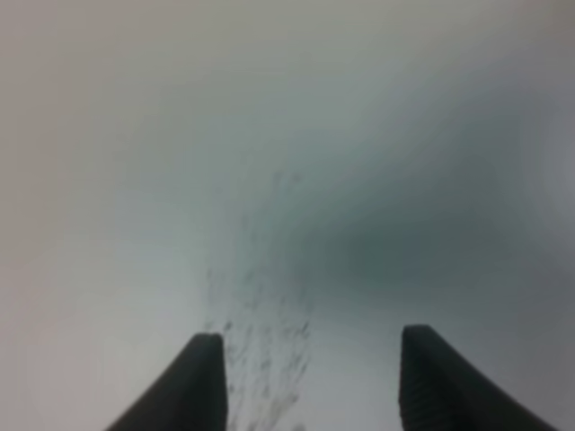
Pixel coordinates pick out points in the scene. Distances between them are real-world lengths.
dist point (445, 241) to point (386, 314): 43 millimeters.
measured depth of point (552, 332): 246 millimeters.
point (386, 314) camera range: 247 millimeters.
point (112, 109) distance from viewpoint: 254 millimeters.
